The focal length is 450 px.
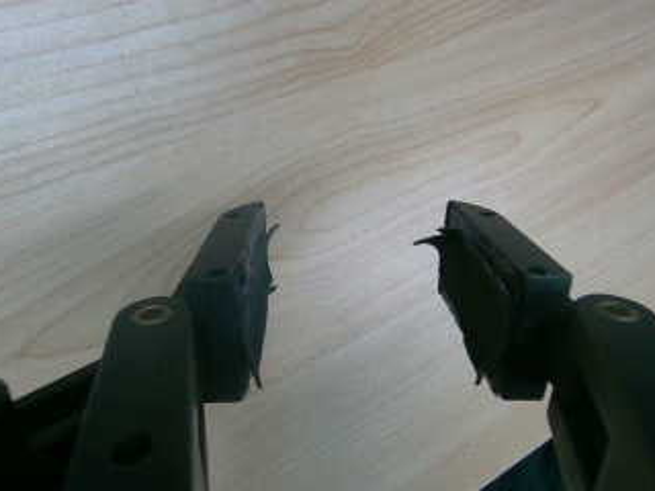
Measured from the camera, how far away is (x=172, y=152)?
149mm

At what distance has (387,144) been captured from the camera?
17.3cm

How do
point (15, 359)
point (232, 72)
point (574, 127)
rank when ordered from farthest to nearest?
point (574, 127)
point (232, 72)
point (15, 359)

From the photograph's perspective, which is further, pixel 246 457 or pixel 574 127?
pixel 574 127

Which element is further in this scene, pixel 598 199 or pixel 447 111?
pixel 598 199

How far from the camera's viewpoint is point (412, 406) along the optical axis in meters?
0.175

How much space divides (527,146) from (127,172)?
160 millimetres

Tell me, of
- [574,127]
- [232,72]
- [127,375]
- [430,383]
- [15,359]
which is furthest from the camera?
[574,127]

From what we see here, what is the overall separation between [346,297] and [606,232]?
0.427 feet

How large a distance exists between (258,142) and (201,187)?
26 mm

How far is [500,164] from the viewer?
0.188 meters

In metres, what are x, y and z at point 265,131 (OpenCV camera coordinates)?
(-0.022, -0.041, 0.159)

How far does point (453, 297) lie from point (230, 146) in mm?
93

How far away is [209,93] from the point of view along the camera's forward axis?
0.502 ft

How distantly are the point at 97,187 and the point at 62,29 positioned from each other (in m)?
0.051

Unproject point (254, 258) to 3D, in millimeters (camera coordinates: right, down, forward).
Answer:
(-16, 3, 99)

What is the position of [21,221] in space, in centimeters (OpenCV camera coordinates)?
(-9.5, -0.7, 13.6)

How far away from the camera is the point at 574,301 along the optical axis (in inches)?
3.06

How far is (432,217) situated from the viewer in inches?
7.03

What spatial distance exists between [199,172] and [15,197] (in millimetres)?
56

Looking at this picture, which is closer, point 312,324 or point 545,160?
point 312,324

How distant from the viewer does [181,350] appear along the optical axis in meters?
0.067

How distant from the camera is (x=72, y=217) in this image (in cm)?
14.0
